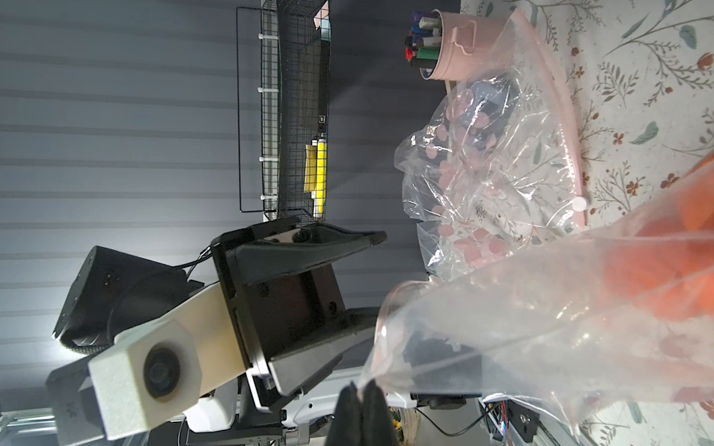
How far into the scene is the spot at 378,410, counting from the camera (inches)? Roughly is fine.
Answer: 3 in
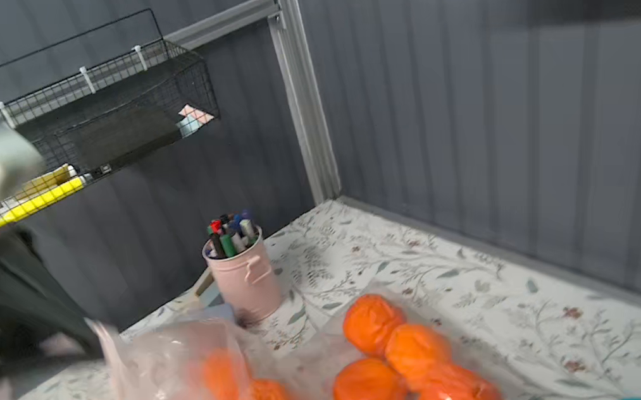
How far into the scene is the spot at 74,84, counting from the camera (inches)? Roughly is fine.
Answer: 24 in
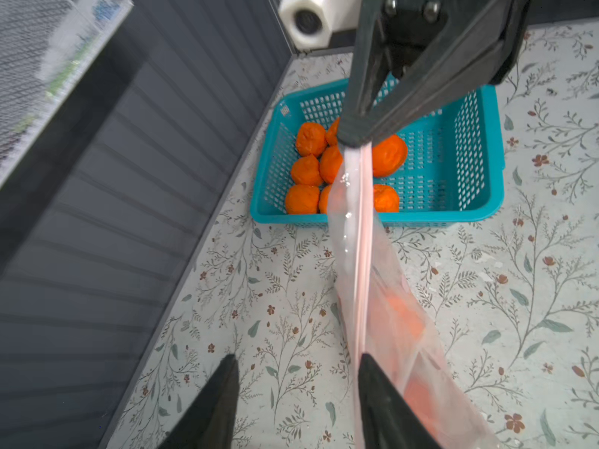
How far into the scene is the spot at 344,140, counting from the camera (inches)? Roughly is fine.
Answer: 5 in
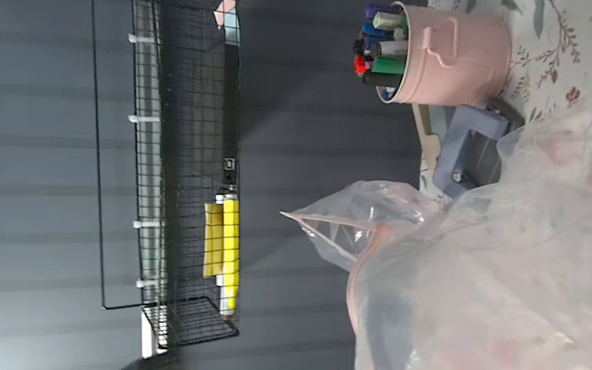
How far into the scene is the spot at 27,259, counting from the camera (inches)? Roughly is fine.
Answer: 24 in
